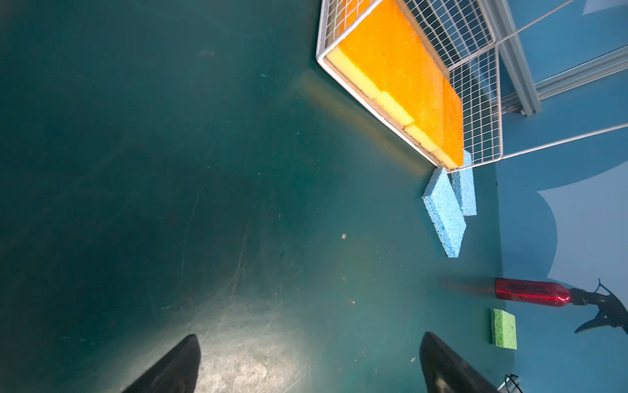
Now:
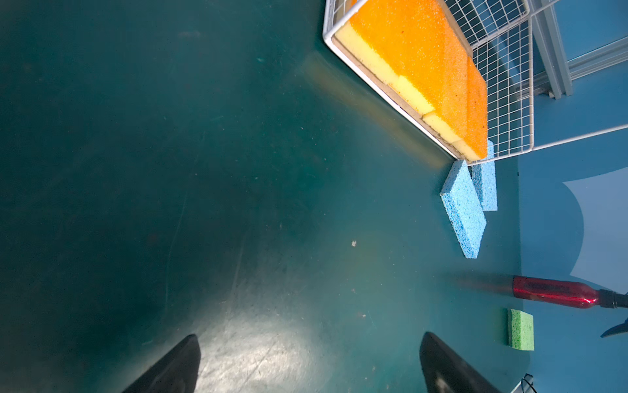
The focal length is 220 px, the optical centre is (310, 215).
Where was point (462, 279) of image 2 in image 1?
[446, 277]
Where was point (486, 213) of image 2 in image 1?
[466, 217]
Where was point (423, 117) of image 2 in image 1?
[404, 128]
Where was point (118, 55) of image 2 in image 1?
[149, 69]
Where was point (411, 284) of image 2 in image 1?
[396, 277]
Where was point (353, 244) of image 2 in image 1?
[343, 236]
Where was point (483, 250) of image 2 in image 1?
[465, 251]
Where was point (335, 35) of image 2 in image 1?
[326, 56]
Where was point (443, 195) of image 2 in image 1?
[424, 198]
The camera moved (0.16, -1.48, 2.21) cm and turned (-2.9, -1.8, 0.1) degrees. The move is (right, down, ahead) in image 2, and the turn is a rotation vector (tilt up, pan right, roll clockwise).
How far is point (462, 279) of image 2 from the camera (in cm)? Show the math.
Same point in image 1: (446, 277)
Lens distortion: small
Corrected for the turn = (446, 277) rotated by (2.9, 1.8, -0.1) degrees = (454, 266)
Disparity in y = 266 - 279 = -13 px
Pixels from centre = 266 - 215 = 51 px
Depth = (focal length · move down - pixels from centre · move ahead) / disparity = (220 · (-1.48) - 51 · 2.21) / (-13) = (-325.6 - 112.71) / (-13) = -438.31 / (-13) = 33.7 cm
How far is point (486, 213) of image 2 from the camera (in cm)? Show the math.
Same point in image 1: (466, 217)
Lens distortion: small
Corrected for the turn = (466, 217) rotated by (2.9, 1.8, -0.1) degrees = (477, 205)
Disparity in x = 477 - 486 = -9 px, too small to triangulate
Depth by eye ≈ 40.7 cm
